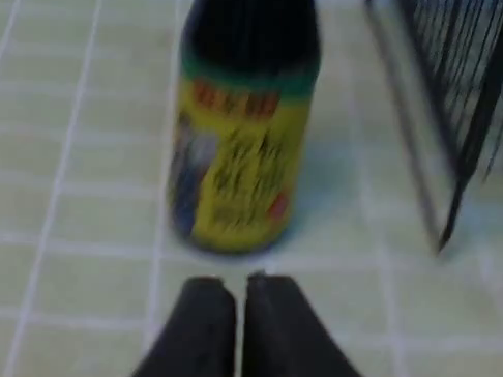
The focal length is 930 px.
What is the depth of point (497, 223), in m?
0.429
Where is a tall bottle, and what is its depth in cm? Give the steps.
Position in the image: (249, 60)
Edges: (195, 1), (316, 12)
Size in pixels = √((316 - 195)² + (12 - 1)²) = 121 px
True size ≈ 4.5 cm
Distance = focal length · true size / size in pixels = 930 · 4.5 / 121 = 34.6 cm
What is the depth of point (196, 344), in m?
0.095
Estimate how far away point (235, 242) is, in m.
0.385
